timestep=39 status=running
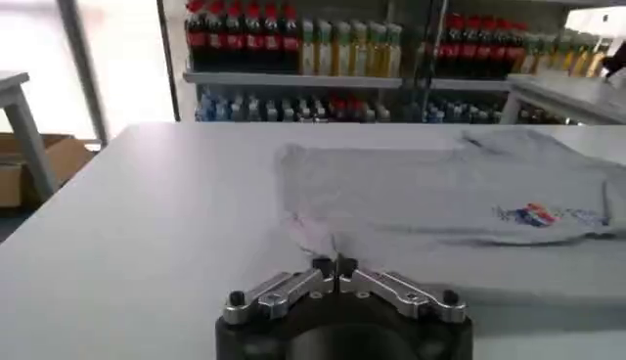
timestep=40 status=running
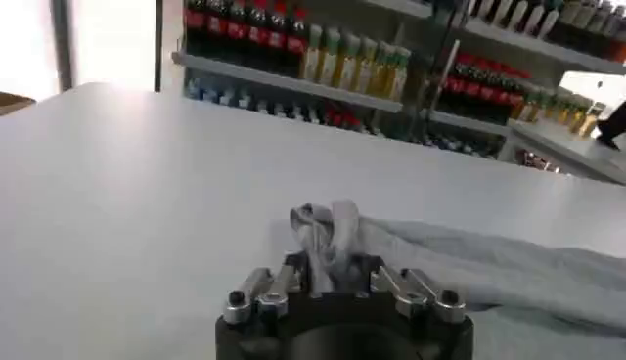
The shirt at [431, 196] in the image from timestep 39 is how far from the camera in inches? It's roughly 16.4 in from the lens.
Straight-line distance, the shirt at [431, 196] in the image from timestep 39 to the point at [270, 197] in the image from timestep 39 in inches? About 8.1 in, straight-line.
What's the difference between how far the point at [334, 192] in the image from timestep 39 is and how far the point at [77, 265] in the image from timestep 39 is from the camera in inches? 5.1 in.
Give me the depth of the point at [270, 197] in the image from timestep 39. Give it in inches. I'd say 15.6 in.
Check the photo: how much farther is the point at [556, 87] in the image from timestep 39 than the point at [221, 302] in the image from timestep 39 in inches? 33.8 in behind.
